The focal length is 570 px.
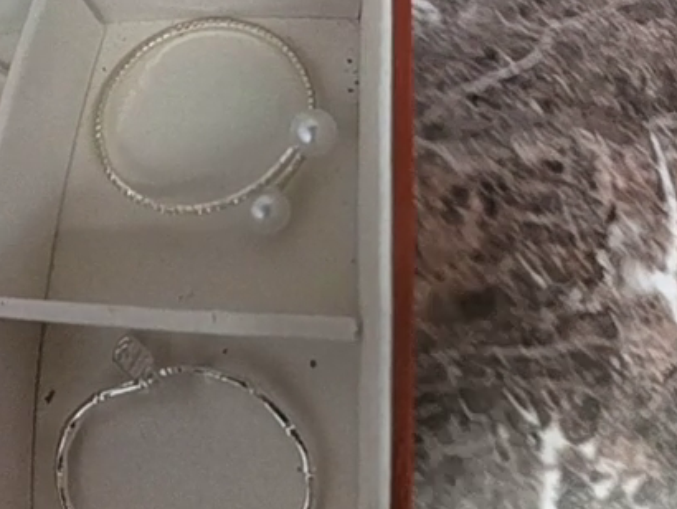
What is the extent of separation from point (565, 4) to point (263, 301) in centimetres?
12.9

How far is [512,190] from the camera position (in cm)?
14.9

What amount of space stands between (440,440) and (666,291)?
0.262 ft

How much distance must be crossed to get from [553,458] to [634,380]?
33 mm

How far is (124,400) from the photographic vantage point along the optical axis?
0.129m

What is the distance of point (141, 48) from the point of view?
0.455 feet

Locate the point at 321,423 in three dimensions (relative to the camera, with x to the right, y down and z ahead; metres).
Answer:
(-0.004, 0.040, 0.130)

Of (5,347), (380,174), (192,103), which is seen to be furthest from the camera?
(192,103)

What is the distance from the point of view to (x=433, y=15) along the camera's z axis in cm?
15.5

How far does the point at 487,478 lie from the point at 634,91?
0.124 metres

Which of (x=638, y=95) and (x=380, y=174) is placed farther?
(x=638, y=95)

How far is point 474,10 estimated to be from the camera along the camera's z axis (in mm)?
155

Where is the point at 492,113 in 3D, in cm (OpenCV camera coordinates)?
(4.3, -4.0, 15.2)

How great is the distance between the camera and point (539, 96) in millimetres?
153

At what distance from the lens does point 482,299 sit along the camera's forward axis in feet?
0.478

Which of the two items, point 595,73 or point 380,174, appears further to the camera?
point 595,73

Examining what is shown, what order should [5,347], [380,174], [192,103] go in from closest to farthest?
[380,174], [5,347], [192,103]

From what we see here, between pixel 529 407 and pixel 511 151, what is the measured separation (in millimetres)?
70

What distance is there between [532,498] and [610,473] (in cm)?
2.5

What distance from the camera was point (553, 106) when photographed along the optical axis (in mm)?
153

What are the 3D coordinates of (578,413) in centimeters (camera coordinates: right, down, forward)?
(6.6, 4.4, 14.3)

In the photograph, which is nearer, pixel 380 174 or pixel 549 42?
pixel 380 174

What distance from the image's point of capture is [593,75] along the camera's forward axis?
15.5cm
